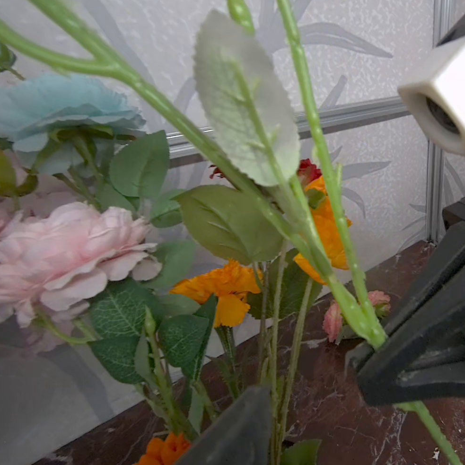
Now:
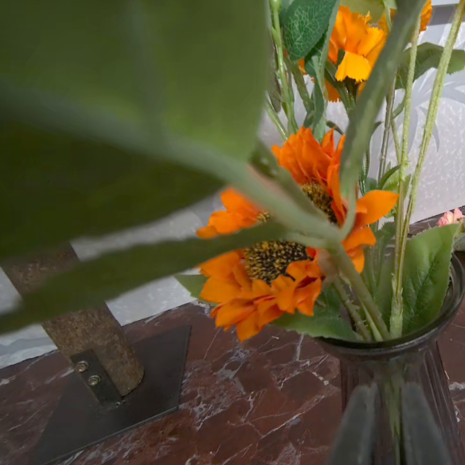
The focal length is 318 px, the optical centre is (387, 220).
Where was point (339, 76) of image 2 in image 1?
[215, 324]
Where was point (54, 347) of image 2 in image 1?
out of view
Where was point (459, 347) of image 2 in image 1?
[344, 451]
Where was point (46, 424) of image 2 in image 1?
out of view
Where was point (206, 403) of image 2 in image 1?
out of view
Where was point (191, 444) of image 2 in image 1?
out of view
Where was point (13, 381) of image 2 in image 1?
out of view
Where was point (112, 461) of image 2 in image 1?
out of view
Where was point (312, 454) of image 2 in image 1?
out of view
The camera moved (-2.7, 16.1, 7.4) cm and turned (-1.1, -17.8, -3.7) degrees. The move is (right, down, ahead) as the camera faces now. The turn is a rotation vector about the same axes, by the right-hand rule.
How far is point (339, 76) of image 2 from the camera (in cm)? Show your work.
In image 1: (215, 324)
Lens distortion: small, but non-square pixels can throw off triangulation
Estimated depth ≈ 22.0 cm
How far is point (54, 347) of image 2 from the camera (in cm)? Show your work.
In image 1: out of view, so can't triangulate
Estimated depth ≈ 48.5 cm
